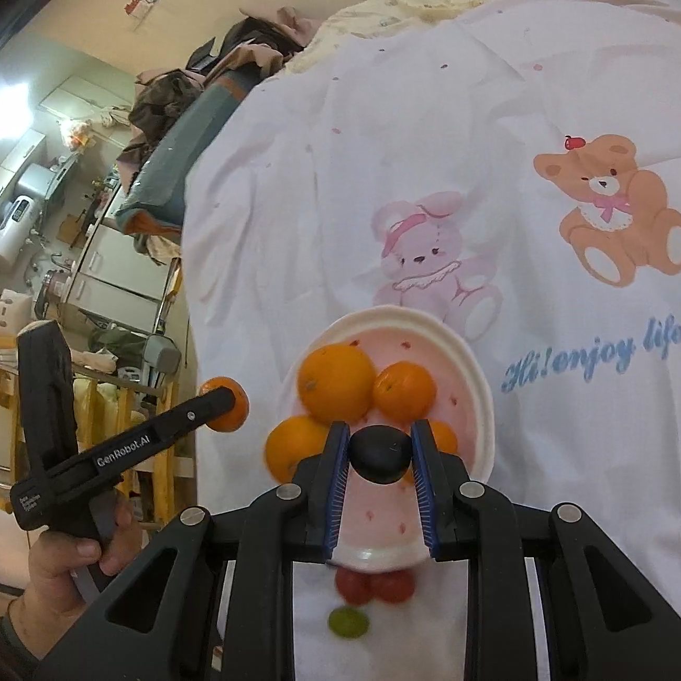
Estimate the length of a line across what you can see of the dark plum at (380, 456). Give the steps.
Physical size ≈ 2.2 cm
Edge pixels: (380, 425), (380, 484)
Size in the image = 484 − 425 = 59 px
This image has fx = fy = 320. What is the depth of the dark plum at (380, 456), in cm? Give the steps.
Distance = focal length × physical size ÷ size in the image = 320 × 2.2 ÷ 59 = 11.9 cm
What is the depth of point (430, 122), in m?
0.28
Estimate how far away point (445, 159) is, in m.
0.26
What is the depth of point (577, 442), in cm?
15.0
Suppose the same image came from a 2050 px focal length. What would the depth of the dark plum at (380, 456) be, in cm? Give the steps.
Distance = focal length × physical size ÷ size in the image = 2050 × 2.2 ÷ 59 = 76.4 cm
